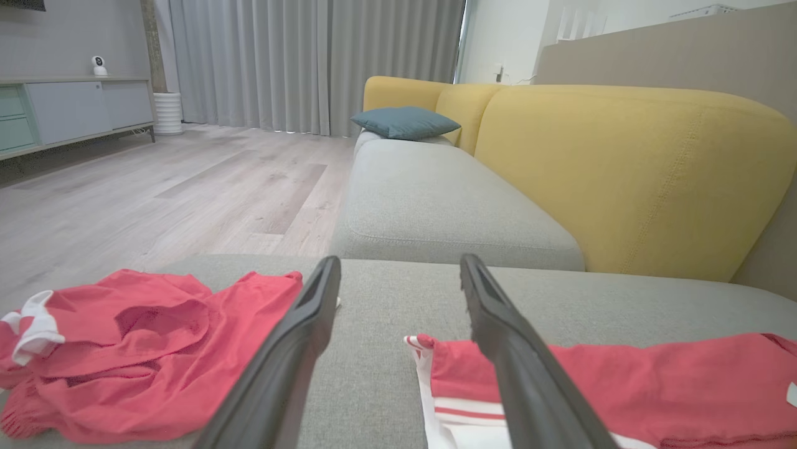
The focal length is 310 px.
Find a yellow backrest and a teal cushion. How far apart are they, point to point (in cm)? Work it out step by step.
Yellow backrest: at (623, 168), depth: about 63.3 cm
Teal cushion: at (405, 121), depth: about 165.1 cm
Difference across the image: about 65.7 cm
Depth difference = 165.1 - 63.3 = 101.8 cm
Total distance = sqrt(difference across the image^2 + depth difference^2) = sqrt(65.7^2 + 101.8^2) = 121.2 cm
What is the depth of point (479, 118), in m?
1.589
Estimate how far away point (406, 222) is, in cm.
64.7
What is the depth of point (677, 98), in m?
0.569
